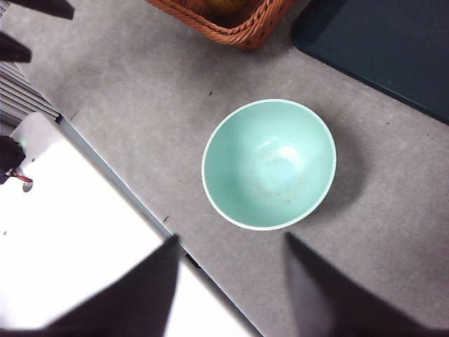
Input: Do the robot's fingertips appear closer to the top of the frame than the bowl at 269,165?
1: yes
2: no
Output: 2: no
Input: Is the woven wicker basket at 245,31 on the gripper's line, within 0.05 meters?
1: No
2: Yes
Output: 1: No
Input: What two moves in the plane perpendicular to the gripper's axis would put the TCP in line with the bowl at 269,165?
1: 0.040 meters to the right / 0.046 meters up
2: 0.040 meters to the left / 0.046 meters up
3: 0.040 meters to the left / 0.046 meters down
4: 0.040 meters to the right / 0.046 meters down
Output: 4: 0.040 meters to the right / 0.046 meters down
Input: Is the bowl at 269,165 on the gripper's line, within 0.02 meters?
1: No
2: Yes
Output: 1: No
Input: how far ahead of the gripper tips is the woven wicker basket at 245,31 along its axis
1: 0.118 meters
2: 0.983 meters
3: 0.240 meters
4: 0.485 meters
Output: 3: 0.240 meters
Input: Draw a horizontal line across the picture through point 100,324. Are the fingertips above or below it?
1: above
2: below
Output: 1: above
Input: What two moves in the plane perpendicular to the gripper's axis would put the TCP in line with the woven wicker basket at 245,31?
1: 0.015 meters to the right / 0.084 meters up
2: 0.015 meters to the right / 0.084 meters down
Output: 1: 0.015 meters to the right / 0.084 meters up
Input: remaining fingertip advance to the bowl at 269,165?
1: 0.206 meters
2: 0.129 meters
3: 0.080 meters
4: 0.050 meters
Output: 1: 0.206 meters
